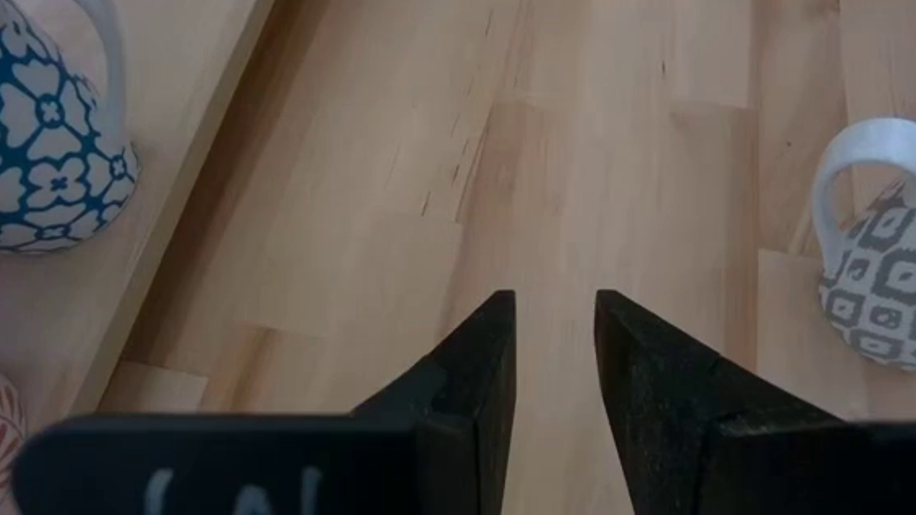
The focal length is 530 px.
### Move the blue-flowered mug located at column 49, row 150, not the camera: which way, horizontally, gets it centred in the image?
right

### Does pushing the gripper 0.1 m ahead make its fingertips overshoot the blue-flowered mug located at column 49, row 150? (Y/N)
Y

